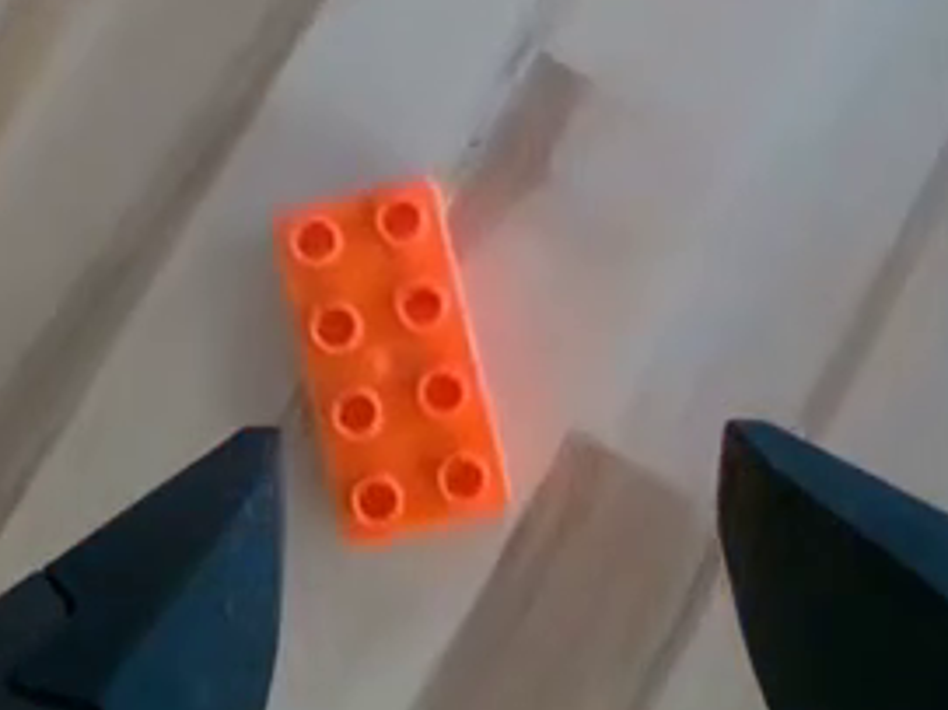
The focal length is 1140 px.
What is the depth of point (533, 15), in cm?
23.3
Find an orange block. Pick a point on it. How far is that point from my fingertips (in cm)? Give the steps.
Where the fingertips would meet: at (517, 470), depth ≈ 10.9 cm
Orange block: at (365, 257), depth ≈ 21.5 cm
Ahead = object depth - fingertip depth = 21.5 - 10.9 = 10.6 cm
Right of the fingertips ≈ -1.8 cm
Down from the fingertips ≈ -2.2 cm
Distance = sqrt(ahead^2 + right^2 + down^2) = sqrt(10.6^2 + (-1.8)^2 + (-2.2)^2) = 11.0 cm
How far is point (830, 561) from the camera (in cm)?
8.2
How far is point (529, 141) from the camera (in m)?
0.231
